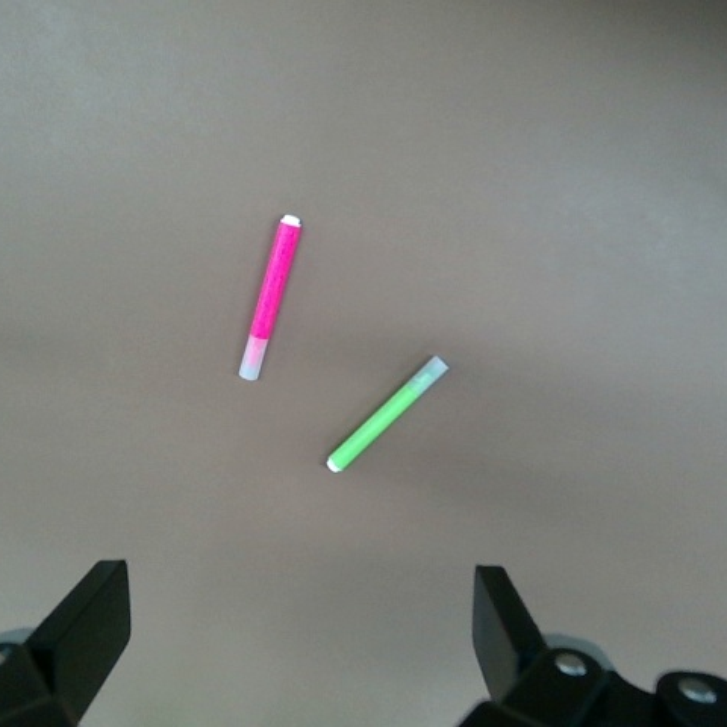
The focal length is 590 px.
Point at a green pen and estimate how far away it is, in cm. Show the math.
Position in the image: (435, 367)
Edges: (329, 469), (442, 361)
Size in the image = √((442 − 329)² + (469 − 361)²) = 156 px
Actual size ≈ 13.3 cm
Distance = focal length × actual size / size in the image = 590 × 13.3 / 156 = 50.3 cm
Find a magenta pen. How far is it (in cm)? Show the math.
Position in the image: (290, 227)
Edges: (248, 379), (292, 216)
Size in the image = √((292 − 248)² + (379 − 216)²) = 169 px
Actual size ≈ 13.4 cm
Distance = focal length × actual size / size in the image = 590 × 13.4 / 169 = 46.8 cm
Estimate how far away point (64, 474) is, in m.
0.487
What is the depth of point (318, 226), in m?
0.453
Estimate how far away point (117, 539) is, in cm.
50.8
